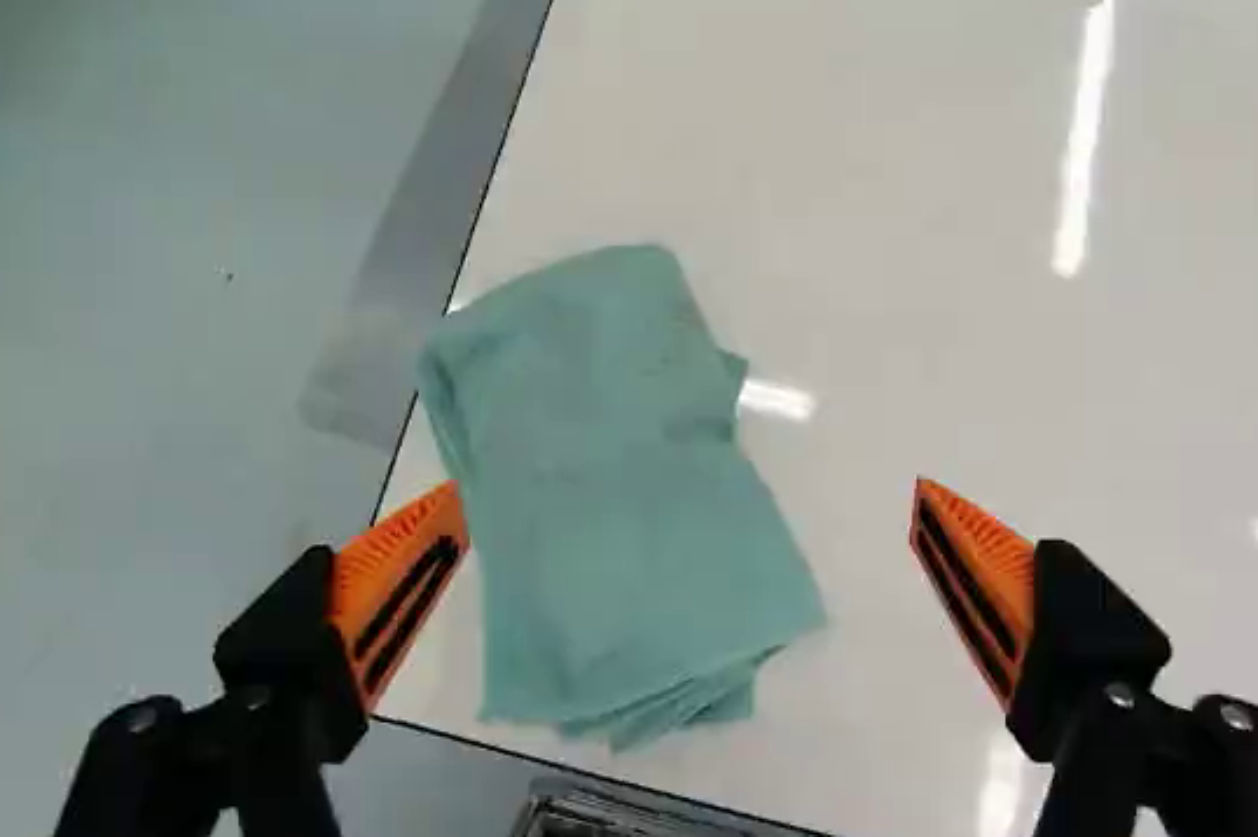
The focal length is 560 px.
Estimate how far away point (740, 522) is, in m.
0.27
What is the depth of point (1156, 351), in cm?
32.0
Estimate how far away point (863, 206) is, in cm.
34.3
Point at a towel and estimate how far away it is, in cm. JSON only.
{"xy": [616, 510], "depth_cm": 25.6}
